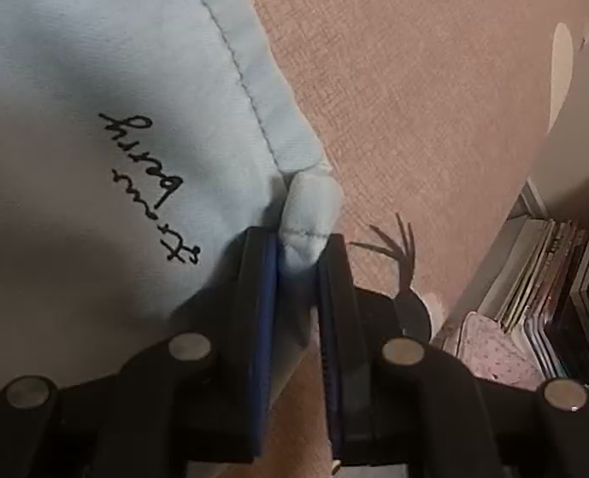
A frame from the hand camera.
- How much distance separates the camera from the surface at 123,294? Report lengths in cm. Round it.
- 10 centimetres
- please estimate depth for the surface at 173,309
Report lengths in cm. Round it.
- 10 centimetres
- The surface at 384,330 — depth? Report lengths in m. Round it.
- 0.10 metres
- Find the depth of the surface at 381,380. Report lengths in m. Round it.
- 0.08 metres
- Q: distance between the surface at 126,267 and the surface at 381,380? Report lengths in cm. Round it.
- 5 centimetres
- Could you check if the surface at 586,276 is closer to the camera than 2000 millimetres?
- yes
